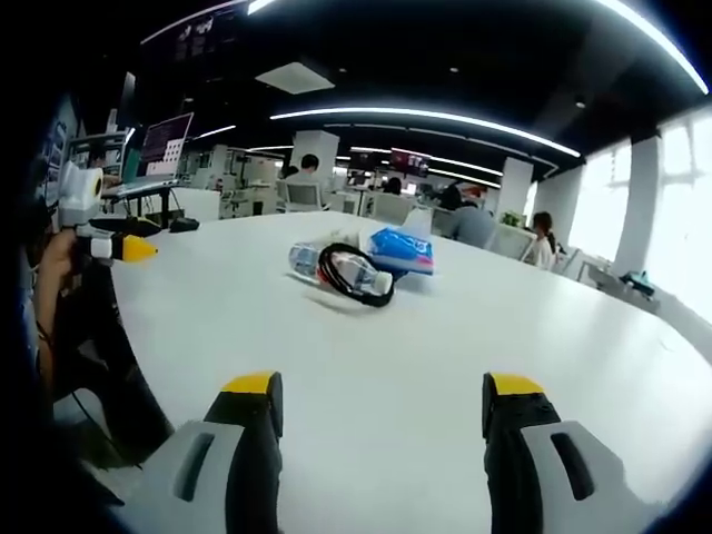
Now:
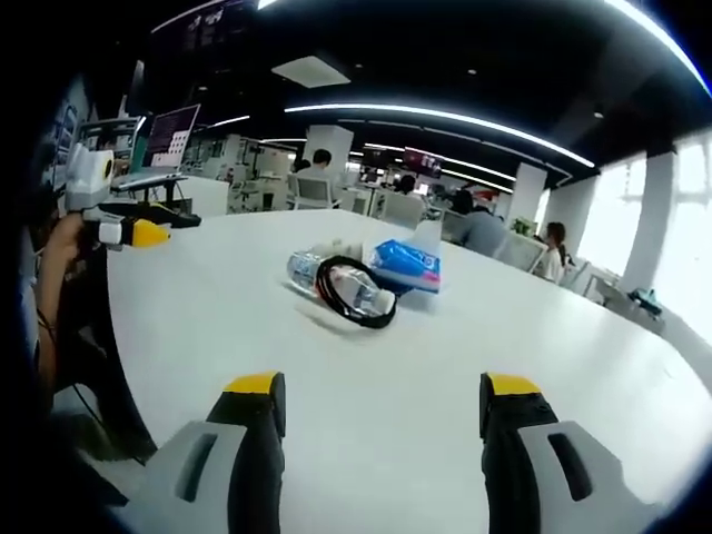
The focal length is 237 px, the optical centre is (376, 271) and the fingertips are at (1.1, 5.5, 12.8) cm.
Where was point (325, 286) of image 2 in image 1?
[328, 269]
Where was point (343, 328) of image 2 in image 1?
[345, 307]
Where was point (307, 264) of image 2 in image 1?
[308, 253]
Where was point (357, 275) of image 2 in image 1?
[356, 259]
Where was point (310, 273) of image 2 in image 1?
[312, 262]
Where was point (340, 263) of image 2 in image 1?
[340, 249]
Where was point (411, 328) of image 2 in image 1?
[408, 309]
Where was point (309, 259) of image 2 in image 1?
[310, 249]
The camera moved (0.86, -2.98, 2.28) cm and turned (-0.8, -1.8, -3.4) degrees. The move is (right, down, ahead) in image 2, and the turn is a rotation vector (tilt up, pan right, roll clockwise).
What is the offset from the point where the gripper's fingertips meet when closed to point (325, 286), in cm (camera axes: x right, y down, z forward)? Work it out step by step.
Match in image 1: (328, 269)
Lens distortion: small
Corrected for the turn = (328, 269) rotated by (0.8, 1.8, 3.4) degrees = (336, 263)
Parallax in y = 263 - 286 = -23 px
Pixels from centre = 263 - 271 = -8 px
Depth = (focal length * move down - pixels from centre * move ahead) / parallax = (237 * (-2.98) - (-8) * 2.28) / (-23) = (-706.26 - (-18.24)) / (-23) = -688.02 / (-23) = 29.9 cm
Right of the camera = (x - centre x) * depth / focal length = (325 - 376) * 29.9 / 237 = -6.4 cm
Down from the camera = (y - centre y) * depth / focal length = (286 - 271) * 29.9 / 237 = 1.9 cm
Offset = (right, down, depth) - fingertips = (-6.4, 1.9, 29.9) - (1.1, 5.5, 12.8) = (-7.5, -3.6, 17.1) cm
If I closed now, would that point be between the fingertips? no
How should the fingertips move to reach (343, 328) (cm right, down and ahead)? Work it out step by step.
Match in image 1: (345, 307)
Lens distortion: small
Corrected for the turn = (345, 307) rotated by (0.8, 1.8, 3.4) degrees = (351, 302)
Parallax in y = 302 - 328 = -26 px
Pixels from centre = 302 - 271 = 31 px
Depth = (focal length * move down - pixels from centre * move ahead) / parallax = (237 * (-2.98) - 31 * 2.28) / (-26) = (-706.26 - 70.68) / (-26) = -776.94 / (-26) = 29.9 cm
Right of the camera: about -4.3 cm
Down from the camera: about 7.5 cm
Offset = (right, down, depth) - fingertips = (-4.3, 7.5, 29.9) - (1.1, 5.5, 12.8) = (-5.4, 2.0, 17.1) cm
If I closed now, would that point be between the fingertips? no
